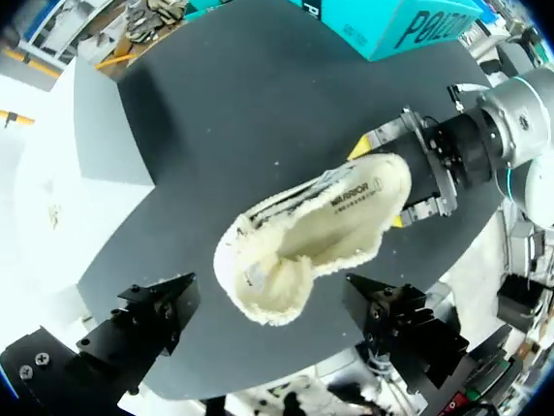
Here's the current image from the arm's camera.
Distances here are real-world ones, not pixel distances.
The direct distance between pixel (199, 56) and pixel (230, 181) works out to 23.3 centimetres.
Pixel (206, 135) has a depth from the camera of 26.1 centimetres.
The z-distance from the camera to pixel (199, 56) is 25.9 centimetres.
